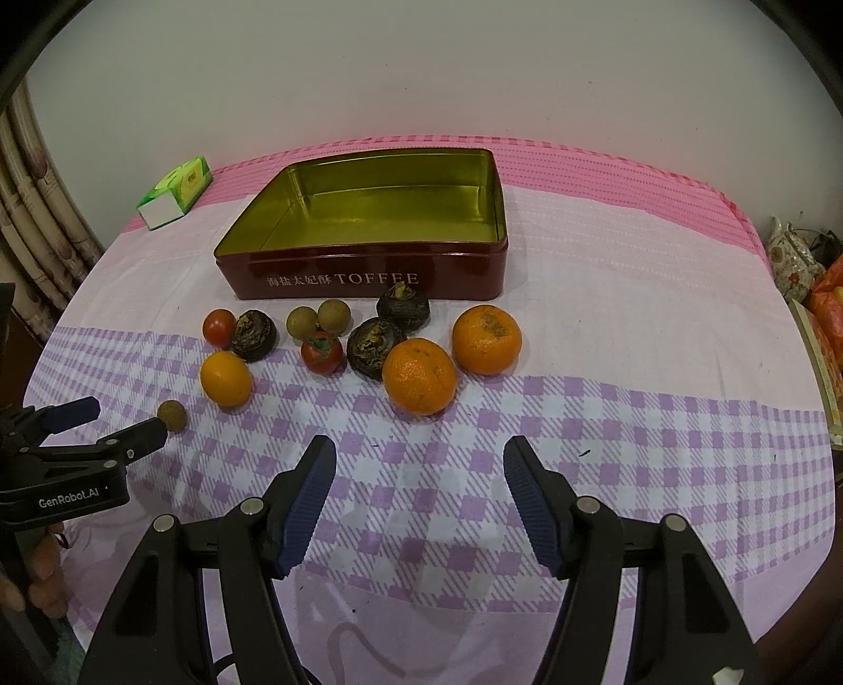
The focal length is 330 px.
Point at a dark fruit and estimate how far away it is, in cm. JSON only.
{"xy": [375, 336], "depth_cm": 19.2}
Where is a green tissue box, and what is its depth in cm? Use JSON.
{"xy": [179, 188], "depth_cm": 37.8}
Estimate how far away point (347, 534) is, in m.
0.156
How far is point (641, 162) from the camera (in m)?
0.362
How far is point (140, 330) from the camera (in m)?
0.264
